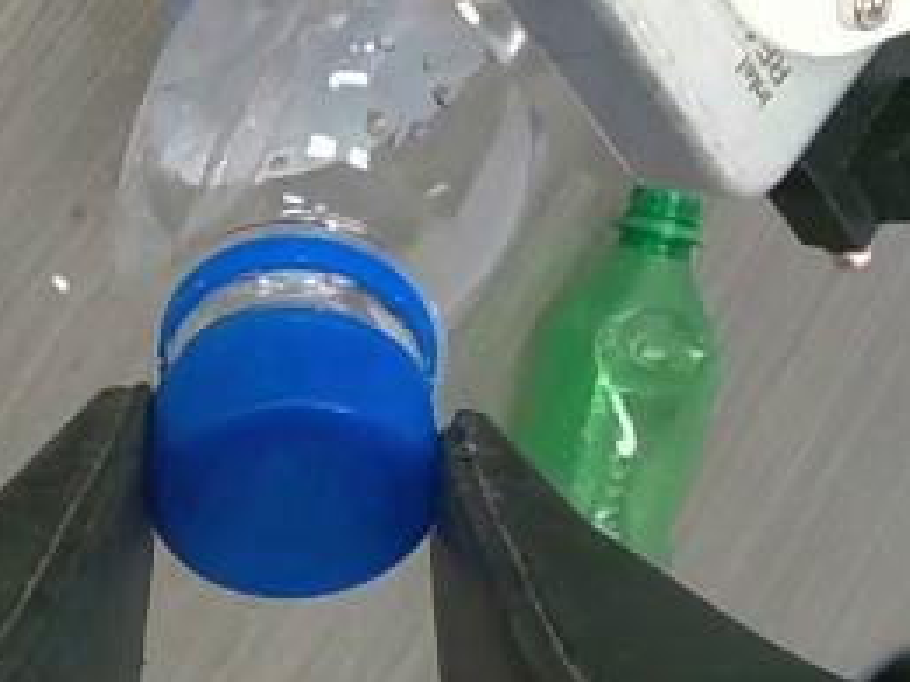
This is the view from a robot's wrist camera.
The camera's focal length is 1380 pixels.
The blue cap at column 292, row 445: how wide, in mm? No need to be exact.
Approximately 27 mm.
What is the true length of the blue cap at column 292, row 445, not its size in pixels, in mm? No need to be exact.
It's about 38 mm long.
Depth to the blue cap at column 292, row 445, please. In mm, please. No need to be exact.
130 mm.
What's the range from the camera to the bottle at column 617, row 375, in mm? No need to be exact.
I'd estimate 468 mm.
